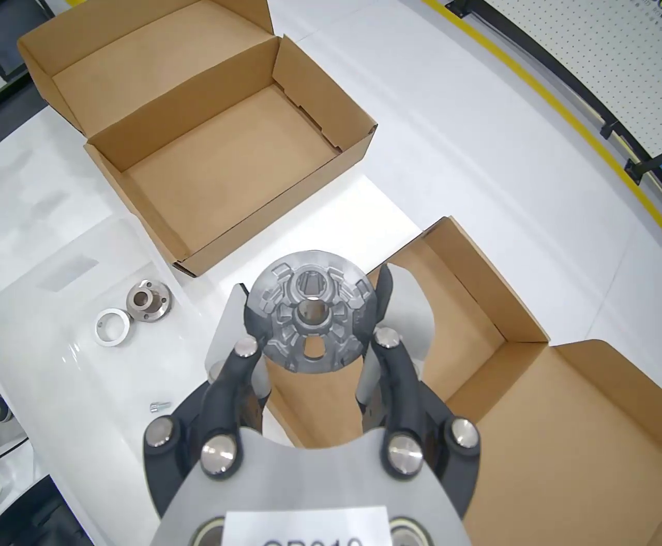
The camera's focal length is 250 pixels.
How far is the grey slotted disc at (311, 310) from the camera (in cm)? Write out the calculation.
Real size ≈ 5.5 cm
Edges: (289, 370), (332, 254)
Size in pixels = sqrt((332 - 289)^2 + (370 - 254)^2) = 124 px
Distance from the camera = focal length * real size / size in pixels = 250 * 5.5 / 124 = 11.1 cm
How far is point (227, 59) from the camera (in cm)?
34.2
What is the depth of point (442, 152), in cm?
116.5
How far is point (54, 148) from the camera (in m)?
0.36
